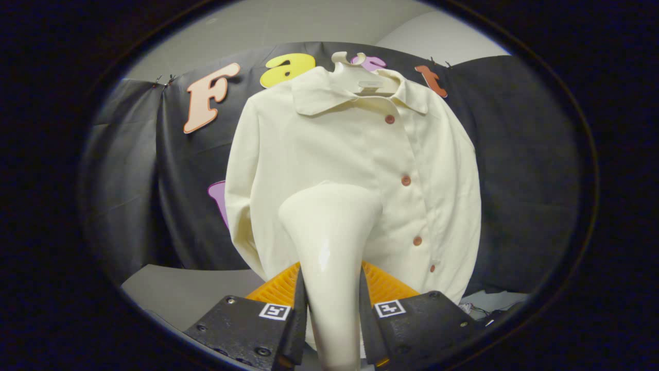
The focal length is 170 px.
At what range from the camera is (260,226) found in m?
0.177

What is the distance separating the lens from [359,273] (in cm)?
11.1

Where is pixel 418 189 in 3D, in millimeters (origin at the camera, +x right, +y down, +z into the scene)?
(116, -4, 209)

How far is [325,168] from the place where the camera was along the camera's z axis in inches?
7.58

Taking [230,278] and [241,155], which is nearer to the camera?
[241,155]

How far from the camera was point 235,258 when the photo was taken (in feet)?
1.741

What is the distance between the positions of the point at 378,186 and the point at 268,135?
153 mm

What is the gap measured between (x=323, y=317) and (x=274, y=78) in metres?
0.720

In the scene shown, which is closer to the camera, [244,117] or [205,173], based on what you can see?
[244,117]

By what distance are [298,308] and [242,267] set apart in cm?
63.8

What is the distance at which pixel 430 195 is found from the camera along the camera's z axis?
0.215 m

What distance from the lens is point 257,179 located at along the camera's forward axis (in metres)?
0.180

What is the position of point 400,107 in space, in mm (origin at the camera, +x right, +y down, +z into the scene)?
(99, -142, 205)

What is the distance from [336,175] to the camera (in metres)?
0.194

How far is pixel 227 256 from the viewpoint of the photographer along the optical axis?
0.520 metres

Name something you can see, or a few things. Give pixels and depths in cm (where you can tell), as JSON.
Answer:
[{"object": "steamer", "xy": [329, 232]}, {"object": "shirt", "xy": [355, 170], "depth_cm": 19.8}, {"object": "pale plastic hanger", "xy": [360, 77]}, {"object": "grey floor", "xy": [185, 293]}]

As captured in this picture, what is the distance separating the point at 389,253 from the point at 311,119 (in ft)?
0.728

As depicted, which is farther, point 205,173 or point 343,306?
point 205,173
